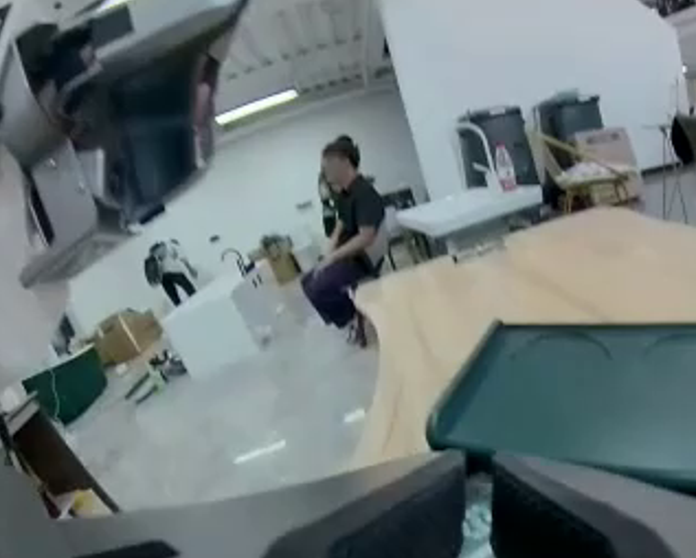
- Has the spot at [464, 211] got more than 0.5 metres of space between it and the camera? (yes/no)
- Yes.
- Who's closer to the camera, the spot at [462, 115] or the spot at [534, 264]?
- The spot at [534, 264].
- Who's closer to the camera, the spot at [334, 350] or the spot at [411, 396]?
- The spot at [411, 396].
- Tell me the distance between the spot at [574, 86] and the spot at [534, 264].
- 3.17 metres.
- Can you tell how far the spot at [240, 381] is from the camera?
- 2.51 metres.
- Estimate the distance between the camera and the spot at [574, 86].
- 2.45 metres.
